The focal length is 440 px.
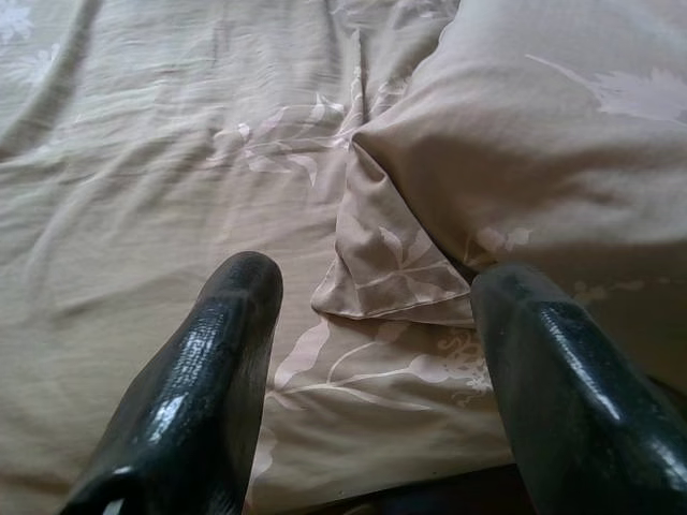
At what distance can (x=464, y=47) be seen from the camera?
0.997 ft

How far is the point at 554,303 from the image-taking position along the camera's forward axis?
0.242 ft

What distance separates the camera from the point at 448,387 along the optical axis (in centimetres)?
28.9

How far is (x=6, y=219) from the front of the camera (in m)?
0.354

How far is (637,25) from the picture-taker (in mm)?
294

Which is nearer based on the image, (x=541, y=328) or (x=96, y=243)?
(x=541, y=328)

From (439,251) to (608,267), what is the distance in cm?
9.9

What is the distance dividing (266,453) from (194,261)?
15.1 centimetres

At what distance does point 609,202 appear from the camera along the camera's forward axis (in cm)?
24.2

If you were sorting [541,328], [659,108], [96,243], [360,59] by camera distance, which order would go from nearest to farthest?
1. [541,328]
2. [659,108]
3. [96,243]
4. [360,59]

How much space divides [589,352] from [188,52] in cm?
49.4

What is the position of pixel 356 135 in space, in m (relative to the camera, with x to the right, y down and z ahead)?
(0.009, -0.084, 0.296)

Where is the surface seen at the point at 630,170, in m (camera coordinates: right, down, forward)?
(0.163, -0.050, 0.242)

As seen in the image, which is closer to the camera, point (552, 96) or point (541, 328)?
point (541, 328)

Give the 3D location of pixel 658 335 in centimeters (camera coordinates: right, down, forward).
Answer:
(19.5, 4.8, 26.4)

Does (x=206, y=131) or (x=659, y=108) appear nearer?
(x=659, y=108)

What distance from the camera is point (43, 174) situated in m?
0.376

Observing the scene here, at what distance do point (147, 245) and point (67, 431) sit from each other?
0.140 m

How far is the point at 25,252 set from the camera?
0.340 metres

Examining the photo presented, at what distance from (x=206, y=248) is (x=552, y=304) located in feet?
0.994

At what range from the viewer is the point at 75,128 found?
0.402 m

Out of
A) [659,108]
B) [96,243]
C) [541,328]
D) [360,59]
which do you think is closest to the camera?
[541,328]

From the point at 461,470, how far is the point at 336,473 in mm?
86
